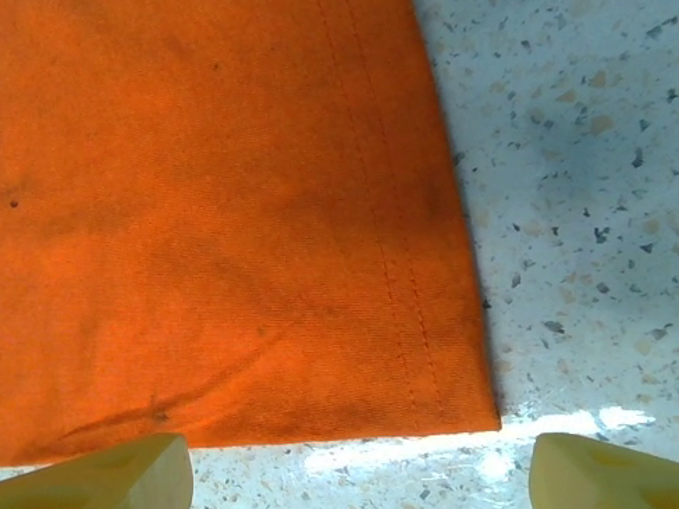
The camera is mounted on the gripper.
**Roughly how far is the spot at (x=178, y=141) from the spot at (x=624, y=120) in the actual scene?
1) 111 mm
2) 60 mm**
1

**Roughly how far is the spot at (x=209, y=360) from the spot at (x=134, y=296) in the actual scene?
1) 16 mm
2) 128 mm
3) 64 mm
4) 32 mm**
4

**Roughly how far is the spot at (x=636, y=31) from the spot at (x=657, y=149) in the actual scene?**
23 mm

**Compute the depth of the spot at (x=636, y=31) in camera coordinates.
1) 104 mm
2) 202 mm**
1

